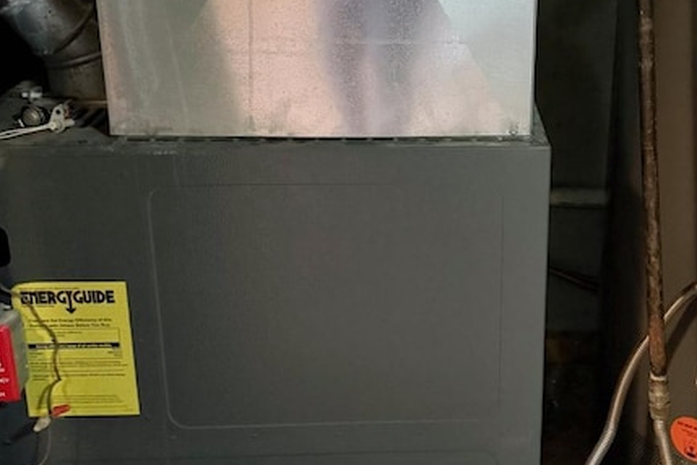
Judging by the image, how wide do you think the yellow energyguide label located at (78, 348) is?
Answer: about 0.12 m
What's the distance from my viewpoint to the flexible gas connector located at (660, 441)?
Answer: about 1.53 m
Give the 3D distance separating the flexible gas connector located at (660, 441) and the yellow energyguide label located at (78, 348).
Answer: about 0.70 m
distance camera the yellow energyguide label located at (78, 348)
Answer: about 1.40 m
